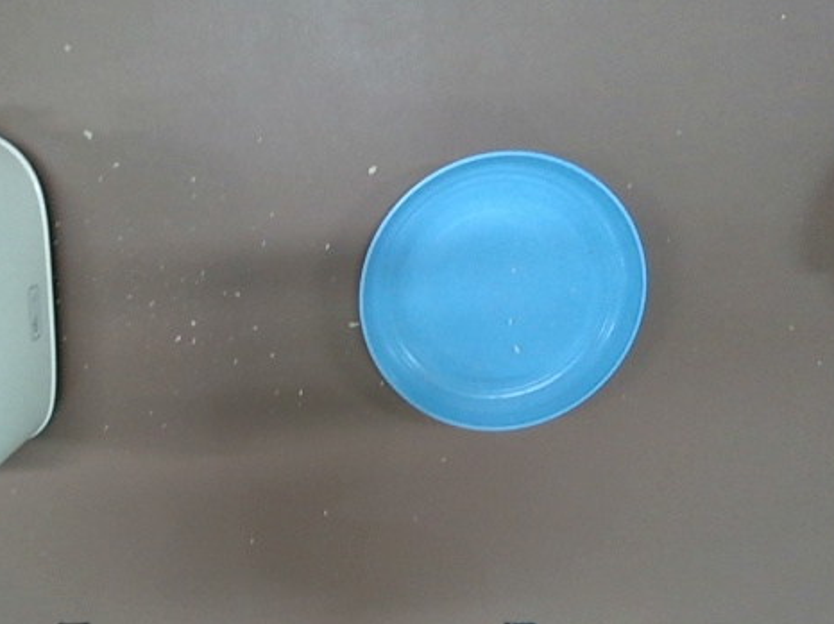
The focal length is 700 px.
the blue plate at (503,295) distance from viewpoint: 50 centimeters.
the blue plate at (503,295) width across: 20 centimeters.
